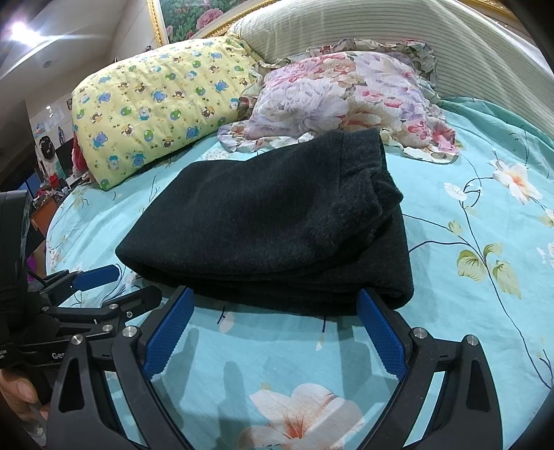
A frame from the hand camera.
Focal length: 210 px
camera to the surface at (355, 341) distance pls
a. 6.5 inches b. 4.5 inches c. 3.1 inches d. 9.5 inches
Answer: b. 4.5 inches
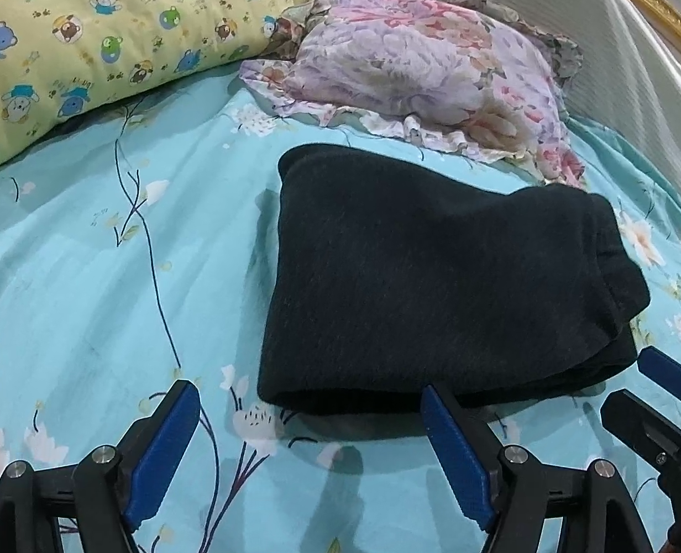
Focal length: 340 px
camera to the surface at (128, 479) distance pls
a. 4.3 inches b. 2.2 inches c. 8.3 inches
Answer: b. 2.2 inches
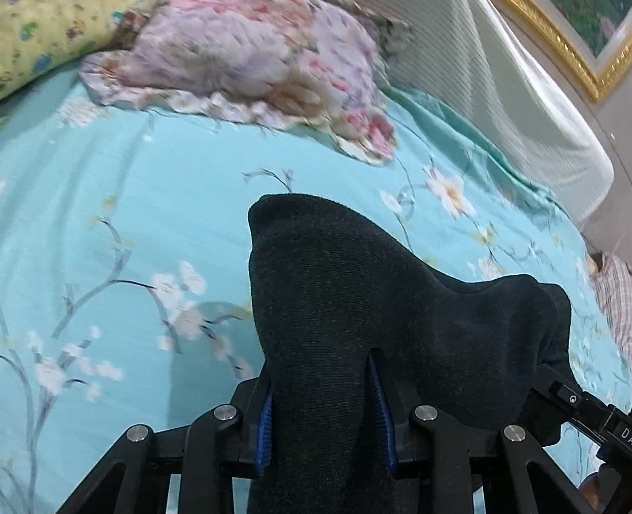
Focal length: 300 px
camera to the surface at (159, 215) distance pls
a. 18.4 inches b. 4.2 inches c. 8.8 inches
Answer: c. 8.8 inches
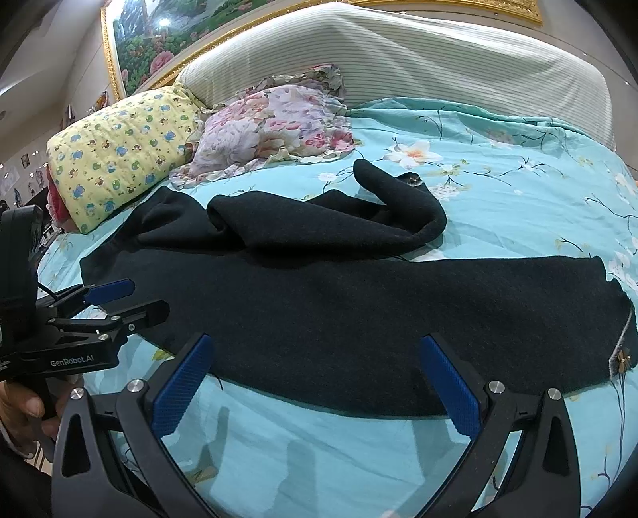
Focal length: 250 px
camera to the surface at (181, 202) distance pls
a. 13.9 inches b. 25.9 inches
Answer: a. 13.9 inches
